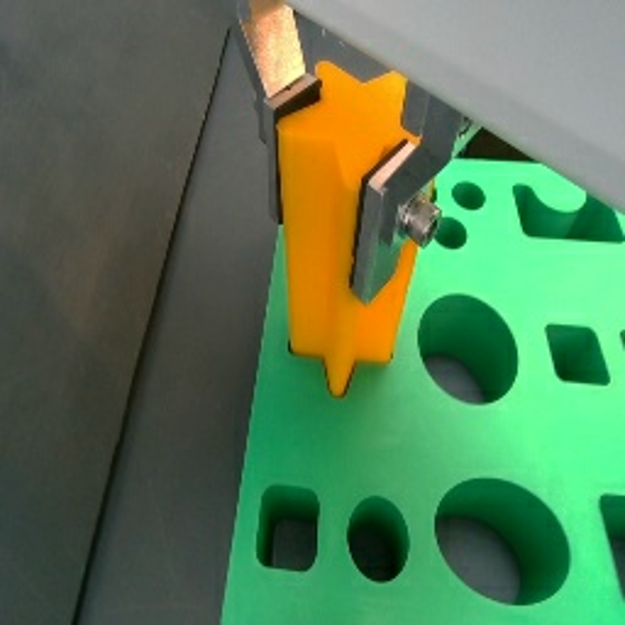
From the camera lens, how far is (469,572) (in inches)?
8.02

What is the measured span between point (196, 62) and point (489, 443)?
39.9 cm

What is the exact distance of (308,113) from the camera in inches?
5.07

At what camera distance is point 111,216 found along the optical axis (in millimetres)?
281

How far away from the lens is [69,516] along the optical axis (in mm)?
213

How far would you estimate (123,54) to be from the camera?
332 millimetres

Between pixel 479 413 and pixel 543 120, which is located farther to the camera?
pixel 479 413

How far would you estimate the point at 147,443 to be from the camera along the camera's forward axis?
0.246m

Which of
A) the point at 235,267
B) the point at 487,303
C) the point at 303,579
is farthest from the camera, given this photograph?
the point at 235,267

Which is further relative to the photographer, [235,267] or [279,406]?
[235,267]

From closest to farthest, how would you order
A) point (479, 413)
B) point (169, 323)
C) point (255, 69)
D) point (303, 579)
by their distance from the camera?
point (255, 69) < point (303, 579) < point (479, 413) < point (169, 323)

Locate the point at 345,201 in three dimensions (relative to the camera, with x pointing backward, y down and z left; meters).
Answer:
(-0.123, -0.027, -0.013)

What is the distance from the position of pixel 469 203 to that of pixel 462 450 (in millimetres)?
145

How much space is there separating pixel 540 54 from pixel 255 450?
6.48 inches

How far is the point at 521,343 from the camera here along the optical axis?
0.687ft

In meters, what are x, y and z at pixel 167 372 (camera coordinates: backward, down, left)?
(-0.268, 0.030, 0.097)

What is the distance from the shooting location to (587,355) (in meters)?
0.217

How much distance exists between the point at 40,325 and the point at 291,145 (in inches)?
7.41

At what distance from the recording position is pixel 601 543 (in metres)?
0.166

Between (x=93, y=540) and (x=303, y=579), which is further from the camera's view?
(x=93, y=540)

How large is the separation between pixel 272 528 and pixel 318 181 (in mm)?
141

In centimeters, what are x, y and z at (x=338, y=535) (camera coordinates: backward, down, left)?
(-17.1, 7.5, -1.5)

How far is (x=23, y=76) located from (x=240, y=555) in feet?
0.888
